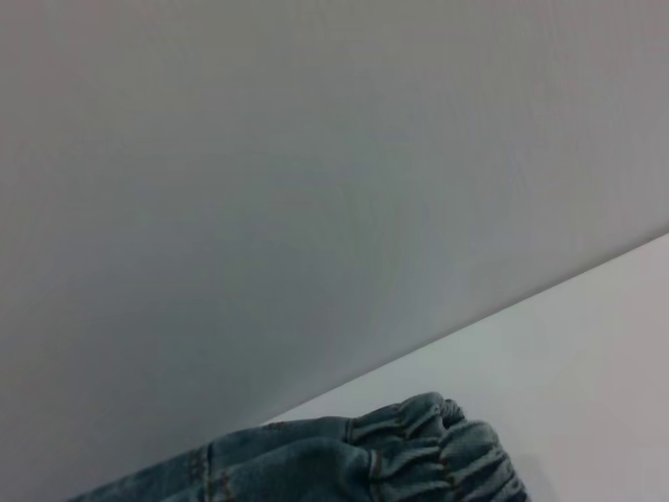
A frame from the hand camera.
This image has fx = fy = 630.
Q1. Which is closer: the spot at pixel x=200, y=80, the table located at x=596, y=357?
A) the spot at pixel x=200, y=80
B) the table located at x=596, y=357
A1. A)

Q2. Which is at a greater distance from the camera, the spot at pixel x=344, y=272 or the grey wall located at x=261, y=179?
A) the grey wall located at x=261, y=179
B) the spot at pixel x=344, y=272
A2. B)

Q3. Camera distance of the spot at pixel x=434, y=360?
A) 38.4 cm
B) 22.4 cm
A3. A)

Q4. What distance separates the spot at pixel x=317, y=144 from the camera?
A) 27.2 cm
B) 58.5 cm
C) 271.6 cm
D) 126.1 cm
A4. A)

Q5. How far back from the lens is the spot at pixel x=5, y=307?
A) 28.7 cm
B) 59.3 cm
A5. A)

